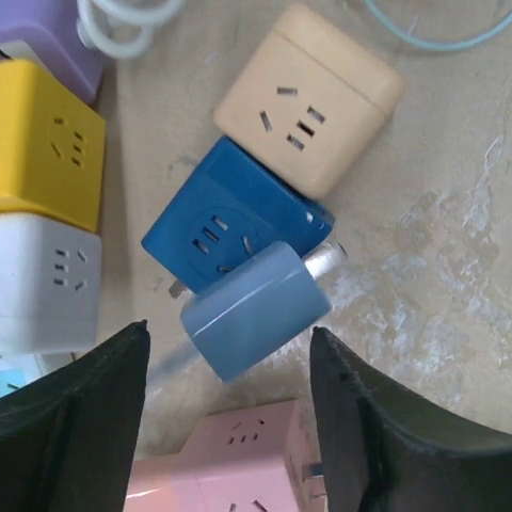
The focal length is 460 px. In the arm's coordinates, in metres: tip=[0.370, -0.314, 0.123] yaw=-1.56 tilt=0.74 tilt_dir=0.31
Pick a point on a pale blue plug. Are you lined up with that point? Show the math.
Pale blue plug: pixel (254, 309)
Spot straight below the gripper: (229, 335)
Gap right in the picture ≈ 0.008 m
Gap up in the picture ≈ 0.009 m
Picture right, in the arm's axes = (cos(yaw), sin(yaw)) = (cos(-1.56), sin(-1.56)) = (0.011, -1.000)
Picture up, in the arm's axes = (-sin(yaw), cos(yaw)) = (1.000, 0.011)
Move = gap right · picture right + gap up · picture up = 0.008 · (0.011, -1.000) + 0.009 · (1.000, 0.011) = (0.009, -0.008) m
Target = tip + move = (0.370, -0.314) + (0.009, -0.008) = (0.379, -0.322) m
Length of the move = √(0.009² + (-0.008)²) = 0.012 m
Lined up (within 0.02 m)? 0.012 < 0.02, so yes
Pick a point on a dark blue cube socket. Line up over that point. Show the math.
Dark blue cube socket: pixel (227, 229)
Spot straight below the gripper: (229, 335)
Gap right in the picture ≈ -0.014 m
Gap up in the picture ≈ 0.030 m
Picture right, in the arm's axes = (cos(yaw), sin(yaw)) = (cos(-1.56), sin(-1.56)) = (0.011, -1.000)
Picture up, in the arm's axes = (-sin(yaw), cos(yaw)) = (1.000, 0.011)
Move = gap right · picture right + gap up · picture up = -0.014 · (0.011, -1.000) + 0.030 · (1.000, 0.011) = (0.030, 0.014) m
Target = tip + move = (0.370, -0.314) + (0.030, 0.014) = (0.400, -0.300) m
Length of the move = √(0.030² + 0.014²) = 0.033 m
Lined up before moving (within 0.02 m)? 0.033 ≥ 0.02, so no
